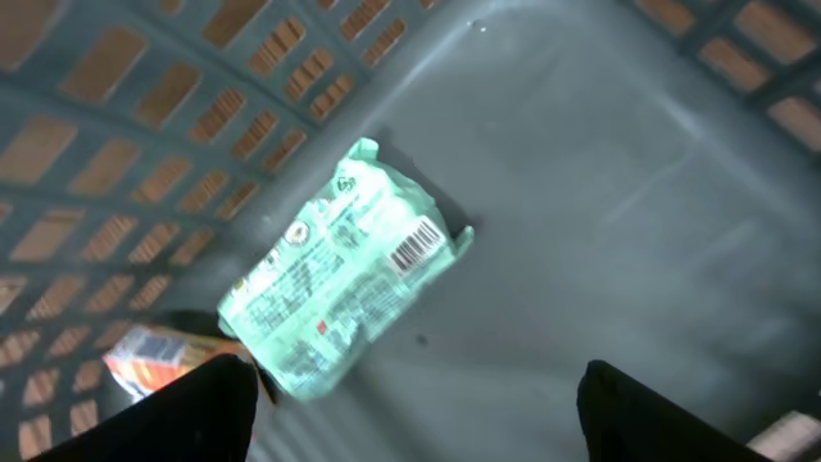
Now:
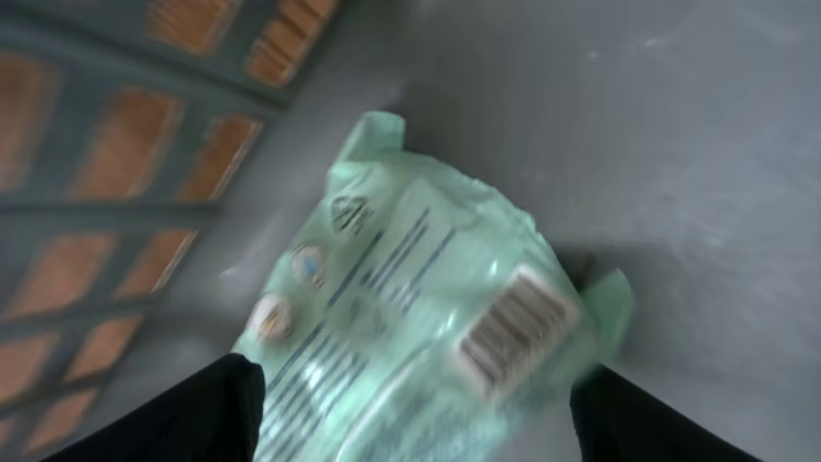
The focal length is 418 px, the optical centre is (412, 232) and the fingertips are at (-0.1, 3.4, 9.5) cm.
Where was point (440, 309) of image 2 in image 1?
[383, 235]
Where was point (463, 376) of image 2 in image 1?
[390, 267]
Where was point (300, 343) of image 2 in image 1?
[311, 247]
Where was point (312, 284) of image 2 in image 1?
[321, 216]
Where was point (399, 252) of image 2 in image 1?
[367, 206]
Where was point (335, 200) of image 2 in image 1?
[339, 178]
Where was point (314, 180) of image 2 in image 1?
[329, 168]
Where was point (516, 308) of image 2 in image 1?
[419, 236]
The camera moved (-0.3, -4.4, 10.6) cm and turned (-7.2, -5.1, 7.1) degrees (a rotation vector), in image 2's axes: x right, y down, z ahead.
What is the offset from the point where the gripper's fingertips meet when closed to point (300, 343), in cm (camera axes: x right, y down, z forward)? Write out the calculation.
Match in image 1: (311, 247)
Lens distortion: small
Corrected for the turn = (311, 247) rotated by (7.2, 5.1, -7.1) degrees = (349, 205)
Parallax in y = 205 - 343 = -138 px
Pixels from centre = 205 - 232 = -27 px
Depth = (focal length * move down - pixels from centre * move ahead) / parallax = (418 * (-4.4) - (-27) * 10.6) / (-138) = (-1839.2 - (-286.2)) / (-138) = -1553 / (-138) = 11.3 cm
Right of the camera = (x - centre x) * depth / focal length = (300 - 412) * 11.3 / 418 = -3.0 cm
Down from the camera = (y - centre y) * depth / focal length = (343 - 232) * 11.3 / 418 = 3.0 cm
Offset = (right, down, depth) - fingertips = (-3.0, 3.0, 11.3) - (-0.1, 3.4, 9.5) = (-2.9, -0.4, 1.8) cm
Would the fingertips close on that exact spot? no
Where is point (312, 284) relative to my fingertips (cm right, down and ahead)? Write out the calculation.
Match in image 1: (321, 216)
Lens distortion: small
Corrected for the turn = (321, 216) rotated by (7.2, 5.1, -7.1) degrees = (354, 173)
Parallax in y = 173 - 284 = -111 px
Pixels from centre = 173 - 232 = -59 px
Depth = (focal length * move down - pixels from centre * move ahead) / parallax = (418 * (-4.4) - (-59) * 10.6) / (-111) = (-1839.2 - (-625.4)) / (-111) = -1213.8 / (-111) = 10.9 cm
Right of the camera = (x - centre x) * depth / focal length = (312 - 412) * 10.9 / 418 = -2.6 cm
Down from the camera = (y - centre y) * depth / focal length = (284 - 232) * 10.9 / 418 = 1.4 cm
Offset = (right, down, depth) - fingertips = (-2.6, 1.4, 10.9) - (-0.1, 3.4, 9.5) = (-2.5, -2.0, 1.4) cm
Would the fingertips close on that exact spot? no
